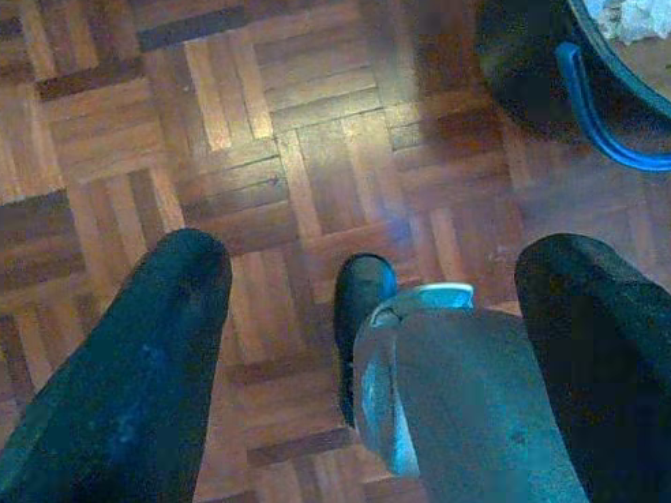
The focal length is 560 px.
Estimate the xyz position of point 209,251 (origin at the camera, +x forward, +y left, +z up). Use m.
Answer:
(0.091, 0.021, 0.000)

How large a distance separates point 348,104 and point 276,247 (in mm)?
181

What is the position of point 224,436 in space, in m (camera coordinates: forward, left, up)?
(0.661, 0.132, -0.219)

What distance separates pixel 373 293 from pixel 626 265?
1.689 feet

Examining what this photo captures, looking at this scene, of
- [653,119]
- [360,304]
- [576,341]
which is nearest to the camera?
[576,341]

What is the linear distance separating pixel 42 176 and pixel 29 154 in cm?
2.9

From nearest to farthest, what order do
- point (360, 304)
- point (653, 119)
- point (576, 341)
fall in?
1. point (576, 341)
2. point (653, 119)
3. point (360, 304)

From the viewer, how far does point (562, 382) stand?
0.295 ft

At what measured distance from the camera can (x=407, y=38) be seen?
60.6 cm

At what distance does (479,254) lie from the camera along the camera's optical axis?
0.634 meters

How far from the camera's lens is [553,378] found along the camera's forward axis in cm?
9.4

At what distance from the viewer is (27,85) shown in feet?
2.000

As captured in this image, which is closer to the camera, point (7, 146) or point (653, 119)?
point (653, 119)

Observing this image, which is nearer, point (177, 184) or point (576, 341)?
point (576, 341)

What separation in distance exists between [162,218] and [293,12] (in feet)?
0.896

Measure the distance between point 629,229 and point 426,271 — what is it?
0.239 metres

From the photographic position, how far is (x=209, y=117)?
0.616m

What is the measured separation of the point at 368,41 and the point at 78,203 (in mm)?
375

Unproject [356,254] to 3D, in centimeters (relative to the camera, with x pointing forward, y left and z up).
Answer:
(63.3, -2.3, -0.3)

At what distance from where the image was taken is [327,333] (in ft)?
2.116

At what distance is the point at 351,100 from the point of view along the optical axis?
614 mm

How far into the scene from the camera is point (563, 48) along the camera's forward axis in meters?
0.340

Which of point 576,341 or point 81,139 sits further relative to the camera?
point 81,139
